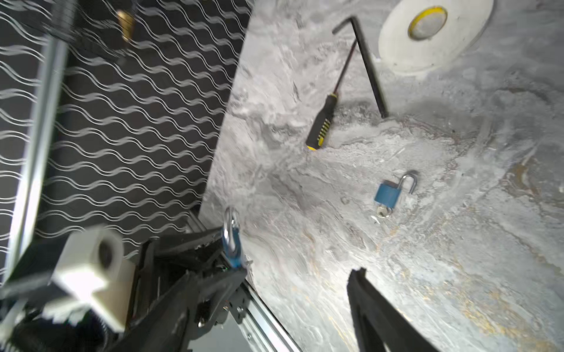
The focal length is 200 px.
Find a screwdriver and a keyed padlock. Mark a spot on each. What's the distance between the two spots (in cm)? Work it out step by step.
Screwdriver: pixel (322, 122), depth ~ 33.9 cm
Keyed padlock: pixel (386, 197), depth ~ 26.3 cm
Offset across the image ~ 13.0 cm
Depth offset = 33.9 - 26.3 = 7.6 cm
Total distance = sqrt(offset across the image**2 + depth offset**2) = sqrt(13.0**2 + 7.6**2) = 15.1 cm
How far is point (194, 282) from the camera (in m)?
0.09
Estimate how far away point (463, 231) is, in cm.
21.5
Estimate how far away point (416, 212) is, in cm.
24.6
